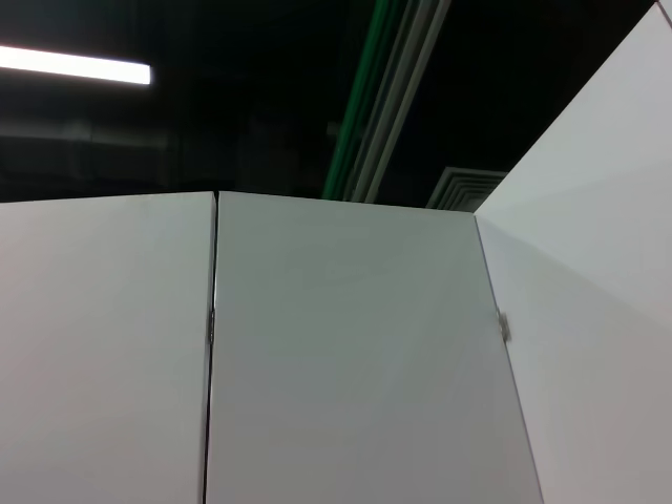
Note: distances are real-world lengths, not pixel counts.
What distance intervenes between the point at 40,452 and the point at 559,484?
0.586m

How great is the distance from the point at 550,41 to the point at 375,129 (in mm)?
749

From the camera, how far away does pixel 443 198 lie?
10.823ft

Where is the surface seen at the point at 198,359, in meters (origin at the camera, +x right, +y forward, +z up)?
(-0.176, 0.780, -0.128)

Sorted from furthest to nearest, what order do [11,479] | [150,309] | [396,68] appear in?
1. [396,68]
2. [150,309]
3. [11,479]

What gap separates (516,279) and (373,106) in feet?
5.973

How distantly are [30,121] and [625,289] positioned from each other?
2.778m

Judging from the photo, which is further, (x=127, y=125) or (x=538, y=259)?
(x=127, y=125)

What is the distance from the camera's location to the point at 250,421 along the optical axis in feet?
2.452

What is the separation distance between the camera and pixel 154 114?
2.886m

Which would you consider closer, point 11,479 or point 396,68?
point 11,479

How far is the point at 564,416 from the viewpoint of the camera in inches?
29.84

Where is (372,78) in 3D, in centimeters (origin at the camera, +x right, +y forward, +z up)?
(11.4, 247.6, 68.8)

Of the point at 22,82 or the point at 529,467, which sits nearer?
the point at 529,467

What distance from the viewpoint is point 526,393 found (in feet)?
2.729

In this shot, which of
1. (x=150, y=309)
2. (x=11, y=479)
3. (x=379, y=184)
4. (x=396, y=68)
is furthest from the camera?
(x=379, y=184)

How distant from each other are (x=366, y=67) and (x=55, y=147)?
1.509 meters

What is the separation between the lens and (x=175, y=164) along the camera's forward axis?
3.091 metres

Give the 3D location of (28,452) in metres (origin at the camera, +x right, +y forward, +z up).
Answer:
(-0.339, 0.693, -0.213)

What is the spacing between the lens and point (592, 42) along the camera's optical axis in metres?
2.473

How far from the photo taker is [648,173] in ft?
2.275

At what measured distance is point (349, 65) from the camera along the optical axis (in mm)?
2775

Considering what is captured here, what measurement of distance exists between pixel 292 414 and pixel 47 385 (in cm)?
28.3
